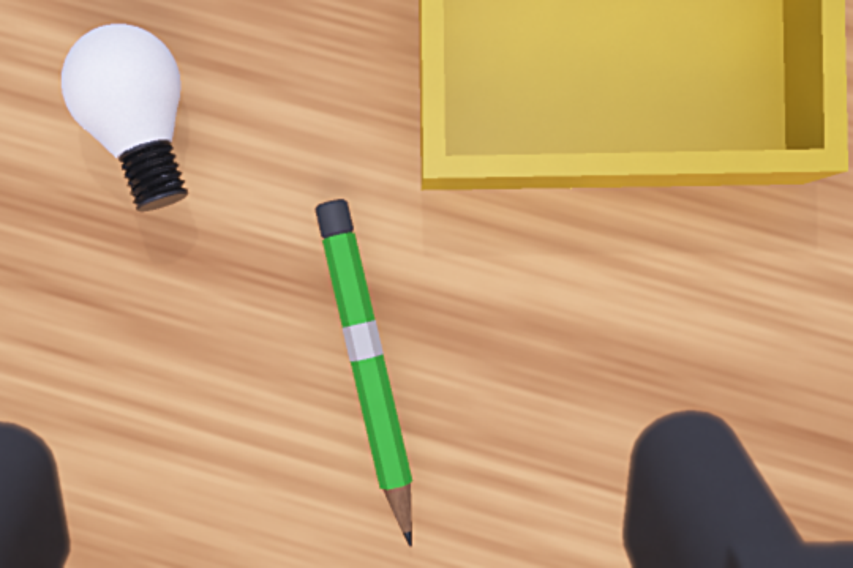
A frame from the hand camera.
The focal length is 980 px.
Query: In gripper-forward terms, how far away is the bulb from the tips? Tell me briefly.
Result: 6.9 inches in the pointing direction.
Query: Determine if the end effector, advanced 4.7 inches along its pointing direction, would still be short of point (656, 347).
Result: yes
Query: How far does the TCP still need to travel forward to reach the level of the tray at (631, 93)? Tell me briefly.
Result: Around 7.8 inches forward.
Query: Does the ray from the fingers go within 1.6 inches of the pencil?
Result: no
